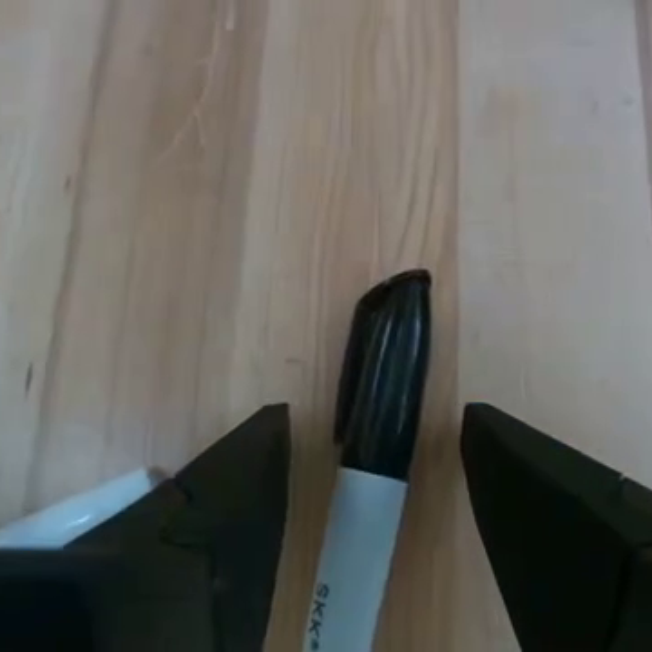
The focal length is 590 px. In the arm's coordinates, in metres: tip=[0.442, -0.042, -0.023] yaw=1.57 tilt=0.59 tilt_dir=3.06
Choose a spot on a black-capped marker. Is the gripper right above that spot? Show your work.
Black-capped marker: at (377, 392)
Spot straight below the gripper: (382, 433)
Offset right in the picture ≈ -0.003 m
Offset up in the picture ≈ 0.005 m
Picture right, in the arm's axes = (cos(yaw), sin(yaw)) = (cos(1.57), sin(1.57)) = (0.001, 1.000)
Picture up, in the arm's axes = (-sin(yaw), cos(yaw)) = (-1.000, 0.001)
Move = offset right · picture right + offset up · picture up = -0.003 · (0.001, 1.000) + 0.005 · (-1.000, 0.001) = (-0.005, -0.003) m
Goal = tip + move = (0.442, -0.042) + (-0.005, -0.003) = (0.437, -0.045) m
Distance to move = √((-0.005)² + (-0.003)²) = 0.006 m
Lined up (within 0.02 m)? 0.006 < 0.02, so yes
